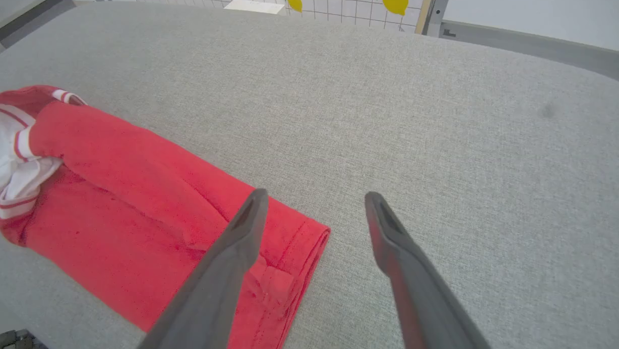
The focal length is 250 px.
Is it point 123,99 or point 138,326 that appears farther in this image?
point 123,99

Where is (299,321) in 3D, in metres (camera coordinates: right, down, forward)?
(-0.007, 0.101, 0.169)

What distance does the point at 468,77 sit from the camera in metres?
0.281

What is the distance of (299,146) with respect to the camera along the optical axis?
23.6 cm

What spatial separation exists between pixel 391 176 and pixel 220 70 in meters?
0.242

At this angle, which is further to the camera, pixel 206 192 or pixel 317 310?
pixel 206 192

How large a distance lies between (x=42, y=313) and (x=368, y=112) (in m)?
0.337

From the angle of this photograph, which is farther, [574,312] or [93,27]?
[93,27]

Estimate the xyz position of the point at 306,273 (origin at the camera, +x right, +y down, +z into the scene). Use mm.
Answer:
(-2, 69, 173)

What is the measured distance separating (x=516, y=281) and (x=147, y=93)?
401 mm

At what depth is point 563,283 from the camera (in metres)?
0.168

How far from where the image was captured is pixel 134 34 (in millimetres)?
383

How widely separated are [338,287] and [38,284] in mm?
258

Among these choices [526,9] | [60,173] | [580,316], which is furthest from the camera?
[526,9]

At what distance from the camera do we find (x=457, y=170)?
0.704ft

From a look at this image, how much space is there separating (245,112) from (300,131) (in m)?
0.066

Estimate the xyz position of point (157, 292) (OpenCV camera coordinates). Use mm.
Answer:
(-113, 88, 181)

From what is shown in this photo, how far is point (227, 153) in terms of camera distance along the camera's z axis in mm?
237

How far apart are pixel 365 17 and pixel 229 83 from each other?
700mm

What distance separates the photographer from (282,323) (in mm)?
165

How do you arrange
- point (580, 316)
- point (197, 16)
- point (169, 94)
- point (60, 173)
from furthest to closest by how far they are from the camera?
point (197, 16), point (169, 94), point (60, 173), point (580, 316)

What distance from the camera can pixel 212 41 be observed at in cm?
34.8

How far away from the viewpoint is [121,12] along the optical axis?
44.8 cm
